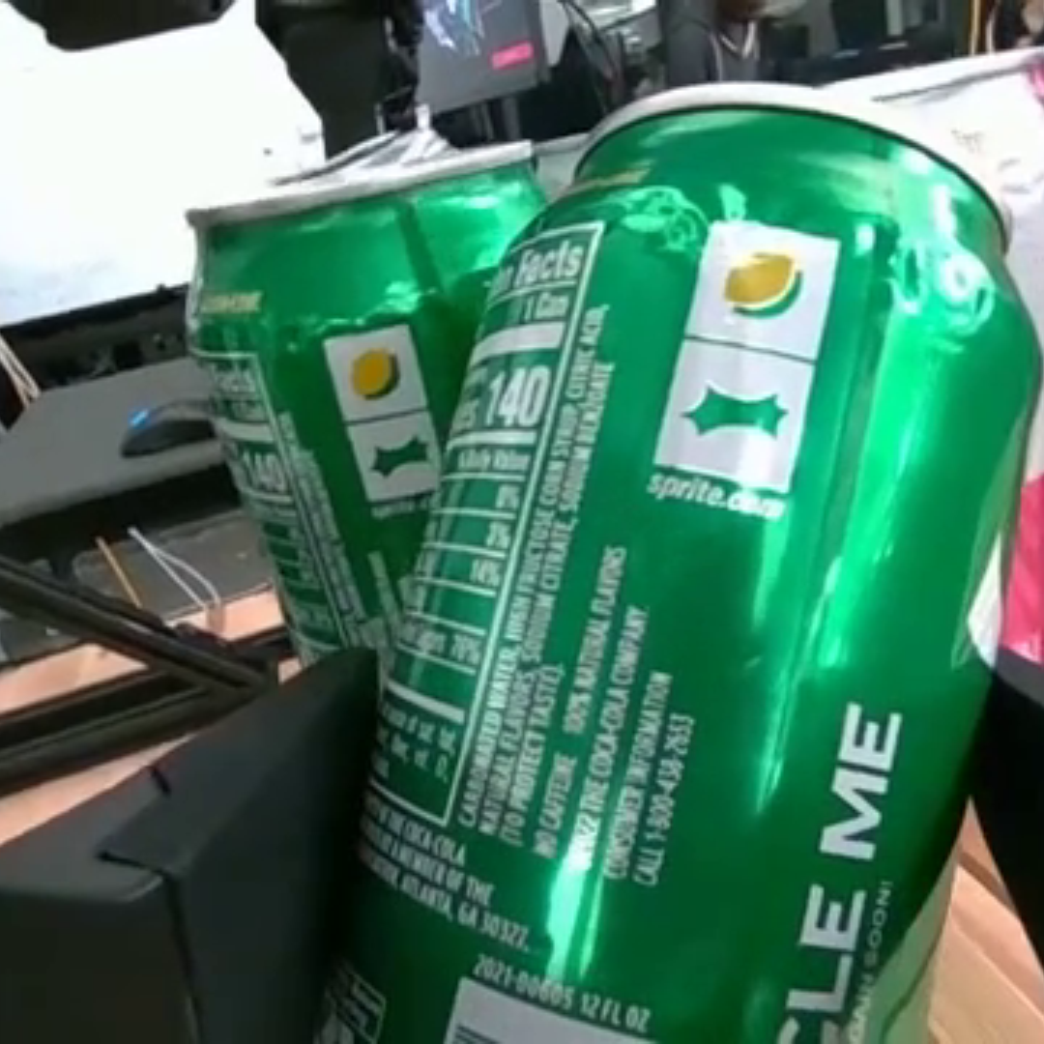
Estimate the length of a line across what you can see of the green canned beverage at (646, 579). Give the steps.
Actual span ≈ 5.5 cm
Edges: (429, 529), (993, 661)
Span in the image = √((993 − 429)² + (661 − 529)²) = 579 px
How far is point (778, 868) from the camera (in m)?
0.075
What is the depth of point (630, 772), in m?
0.075
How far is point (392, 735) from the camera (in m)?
0.087
